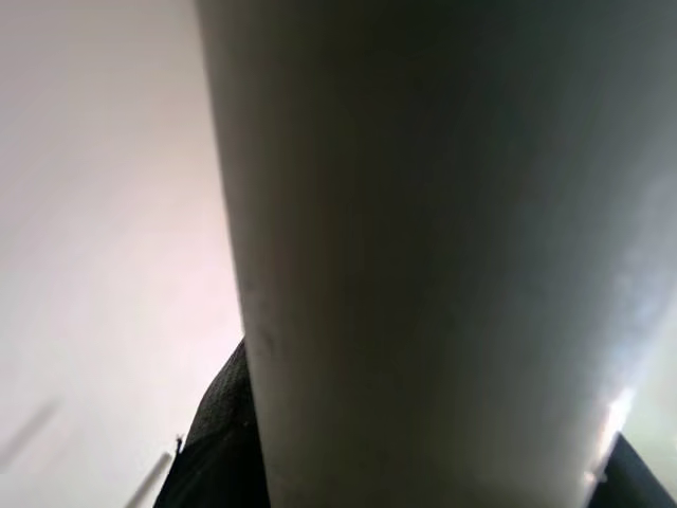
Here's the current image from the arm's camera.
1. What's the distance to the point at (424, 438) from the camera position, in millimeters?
60 millimeters
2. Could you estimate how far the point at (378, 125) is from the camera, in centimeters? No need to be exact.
5 centimeters
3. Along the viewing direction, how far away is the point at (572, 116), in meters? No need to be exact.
0.05 meters
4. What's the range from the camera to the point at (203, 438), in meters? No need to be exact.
0.07 meters
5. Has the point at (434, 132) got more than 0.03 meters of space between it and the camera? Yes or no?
yes
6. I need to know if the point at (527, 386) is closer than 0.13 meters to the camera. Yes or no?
yes
